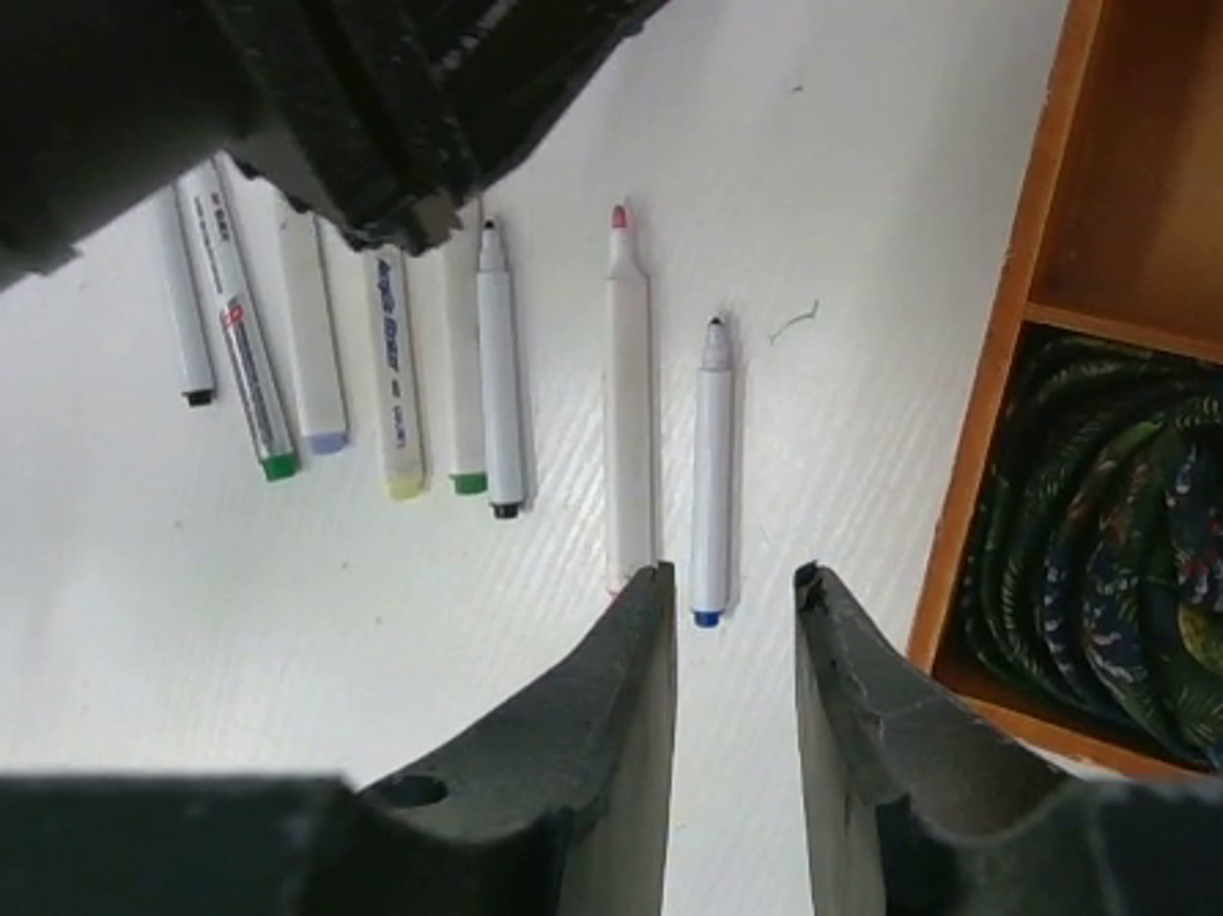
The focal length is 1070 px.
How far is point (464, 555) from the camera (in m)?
0.33
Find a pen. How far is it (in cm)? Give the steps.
Pixel: (714, 442)
Edge pixels: (710, 626), (717, 319)
Size in the image = √((717 − 710)² + (626 − 319)²) = 307 px
True size ≈ 8.5 cm
Depth = focal length × true size ÷ size in the image = 1070 × 8.5 ÷ 307 = 29.6 cm
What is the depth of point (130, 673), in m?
0.39
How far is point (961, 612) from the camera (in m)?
0.24
